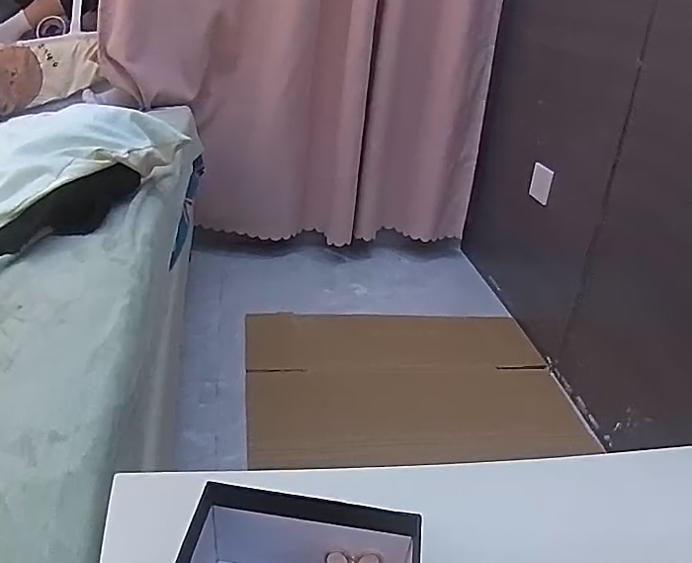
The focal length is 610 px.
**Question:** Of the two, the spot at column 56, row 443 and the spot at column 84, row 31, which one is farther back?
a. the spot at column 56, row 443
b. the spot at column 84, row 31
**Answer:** b

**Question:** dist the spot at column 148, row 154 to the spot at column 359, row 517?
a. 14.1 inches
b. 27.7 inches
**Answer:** b

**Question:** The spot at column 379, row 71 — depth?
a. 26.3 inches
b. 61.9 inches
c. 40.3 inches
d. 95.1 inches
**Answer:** b

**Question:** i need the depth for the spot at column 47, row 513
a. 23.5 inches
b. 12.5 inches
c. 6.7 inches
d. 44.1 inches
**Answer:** b

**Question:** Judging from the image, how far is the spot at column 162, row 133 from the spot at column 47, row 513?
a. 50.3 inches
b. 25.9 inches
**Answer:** b

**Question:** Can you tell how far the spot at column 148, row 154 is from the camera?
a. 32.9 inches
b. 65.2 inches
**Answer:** a

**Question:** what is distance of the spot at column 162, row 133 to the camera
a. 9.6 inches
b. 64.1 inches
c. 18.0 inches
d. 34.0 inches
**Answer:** d

